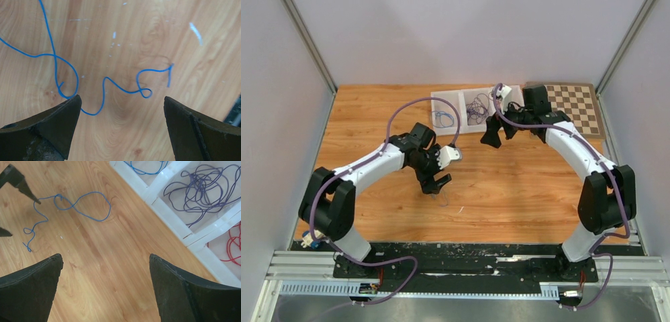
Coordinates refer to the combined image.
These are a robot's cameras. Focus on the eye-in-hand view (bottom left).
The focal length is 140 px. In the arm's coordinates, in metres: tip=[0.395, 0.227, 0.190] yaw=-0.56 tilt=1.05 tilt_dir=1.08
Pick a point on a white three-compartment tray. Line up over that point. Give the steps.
White three-compartment tray: pixel (167, 211)
Where the gripper would land: (118, 261)
Offset right in the image ≈ 0.099 m
Offset up in the image ≈ 0.091 m
Image right, in the arm's axes = (cos(yaw), sin(yaw)) = (cos(-0.56), sin(-0.56)) = (0.847, -0.531)
Image up, in the arm's axes = (-sin(yaw), cos(yaw)) = (0.531, 0.847)
Move = offset right × image right + offset up × image up = 0.099 × (0.847, -0.531) + 0.091 × (0.531, 0.847) = (0.132, 0.025) m
Goal = tip + move = (0.395, 0.227) + (0.132, 0.025) = (0.527, 0.252) m
Distance to move = √(0.132² + 0.025²) = 0.134 m
Lined up to begin with (within 0.02 m)? 0.134 ≥ 0.02, so no
